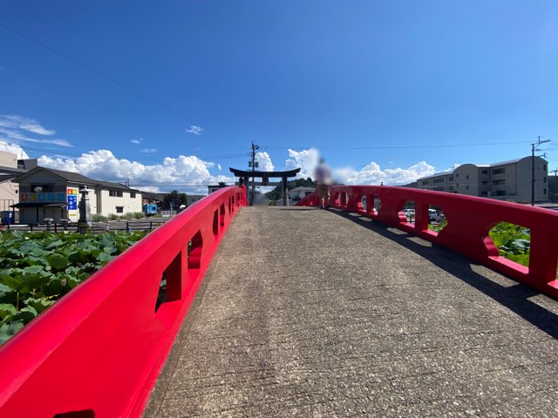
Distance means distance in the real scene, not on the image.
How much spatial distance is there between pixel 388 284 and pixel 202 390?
2119 mm

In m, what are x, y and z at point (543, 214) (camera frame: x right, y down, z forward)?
(2.66, 0.06, 3.08)

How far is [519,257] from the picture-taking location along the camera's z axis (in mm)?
4070

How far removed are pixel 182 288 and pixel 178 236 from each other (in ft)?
1.68

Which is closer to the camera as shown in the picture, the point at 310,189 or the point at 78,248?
the point at 78,248

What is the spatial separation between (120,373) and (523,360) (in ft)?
8.33

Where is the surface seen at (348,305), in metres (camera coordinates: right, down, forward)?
(0.62, 0.87, 2.76)

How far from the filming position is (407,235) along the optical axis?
5.27 meters

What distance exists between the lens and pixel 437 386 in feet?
6.14

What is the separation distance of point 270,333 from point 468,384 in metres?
1.33

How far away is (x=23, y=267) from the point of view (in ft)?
13.8

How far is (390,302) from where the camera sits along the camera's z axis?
9.23 ft

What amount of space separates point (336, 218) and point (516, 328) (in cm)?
483

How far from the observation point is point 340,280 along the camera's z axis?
3.28 m

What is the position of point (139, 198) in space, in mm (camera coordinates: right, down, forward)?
(-23413, -1678, 51406)

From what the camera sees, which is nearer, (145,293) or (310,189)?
(145,293)

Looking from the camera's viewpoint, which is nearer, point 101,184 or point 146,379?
point 146,379

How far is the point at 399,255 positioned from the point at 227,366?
114 inches

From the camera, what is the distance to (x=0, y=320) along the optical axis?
2.54m

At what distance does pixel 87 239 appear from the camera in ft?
20.4

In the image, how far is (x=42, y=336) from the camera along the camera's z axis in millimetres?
1118

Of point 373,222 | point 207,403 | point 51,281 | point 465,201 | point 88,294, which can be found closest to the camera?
point 88,294

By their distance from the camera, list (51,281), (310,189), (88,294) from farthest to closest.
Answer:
(310,189) → (51,281) → (88,294)
